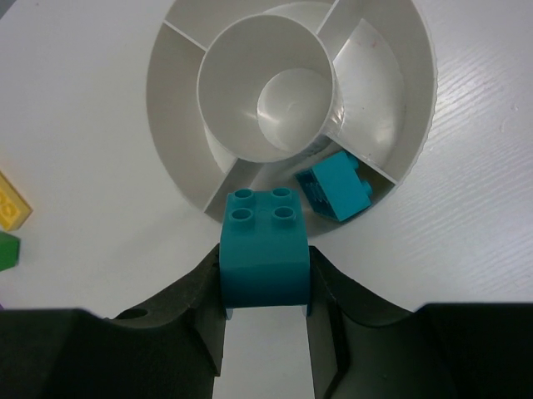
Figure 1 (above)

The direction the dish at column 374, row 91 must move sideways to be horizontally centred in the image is left.
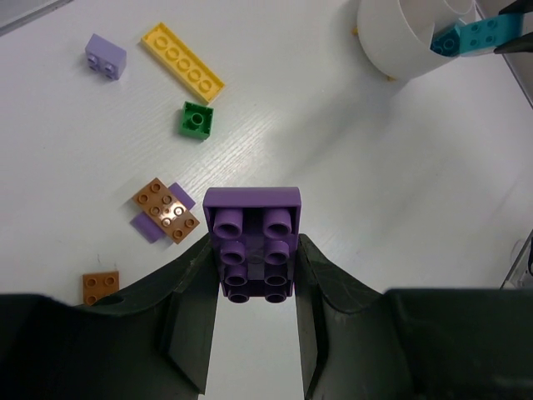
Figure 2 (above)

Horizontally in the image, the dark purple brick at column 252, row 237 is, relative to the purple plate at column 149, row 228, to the right.
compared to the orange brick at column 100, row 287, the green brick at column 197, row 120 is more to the right in this shot.
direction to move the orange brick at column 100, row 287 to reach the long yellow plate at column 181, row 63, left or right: right
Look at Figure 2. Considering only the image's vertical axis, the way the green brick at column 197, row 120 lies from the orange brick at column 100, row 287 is up.
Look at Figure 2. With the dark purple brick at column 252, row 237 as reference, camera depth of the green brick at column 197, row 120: farther.
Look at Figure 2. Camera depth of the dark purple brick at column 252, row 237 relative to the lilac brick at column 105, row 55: closer.
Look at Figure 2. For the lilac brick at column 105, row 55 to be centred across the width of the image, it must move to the right.
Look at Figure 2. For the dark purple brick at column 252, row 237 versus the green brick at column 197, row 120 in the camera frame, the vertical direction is down.
